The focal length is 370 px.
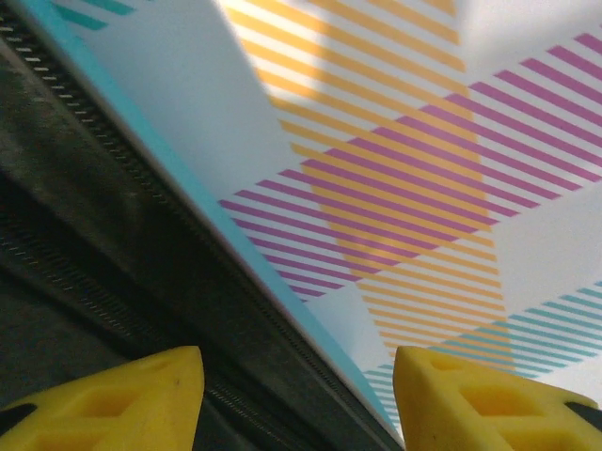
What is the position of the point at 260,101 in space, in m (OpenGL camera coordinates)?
(-0.016, 0.056, -0.165)

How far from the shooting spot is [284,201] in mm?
191

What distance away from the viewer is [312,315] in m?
0.23

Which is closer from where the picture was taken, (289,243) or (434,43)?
(434,43)

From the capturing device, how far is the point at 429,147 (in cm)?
18.5

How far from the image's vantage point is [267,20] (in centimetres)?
14.8

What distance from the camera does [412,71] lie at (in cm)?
16.5

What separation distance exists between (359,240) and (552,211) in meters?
0.11

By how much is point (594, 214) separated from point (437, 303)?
104mm

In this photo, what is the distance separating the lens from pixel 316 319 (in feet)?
0.77

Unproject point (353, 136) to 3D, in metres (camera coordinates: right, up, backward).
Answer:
(0.028, 0.043, -0.178)

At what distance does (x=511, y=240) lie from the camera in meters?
0.22

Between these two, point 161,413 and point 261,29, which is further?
point 261,29

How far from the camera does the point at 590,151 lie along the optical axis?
0.19 metres

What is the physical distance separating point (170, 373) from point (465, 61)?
0.17 meters

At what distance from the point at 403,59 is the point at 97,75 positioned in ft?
0.42
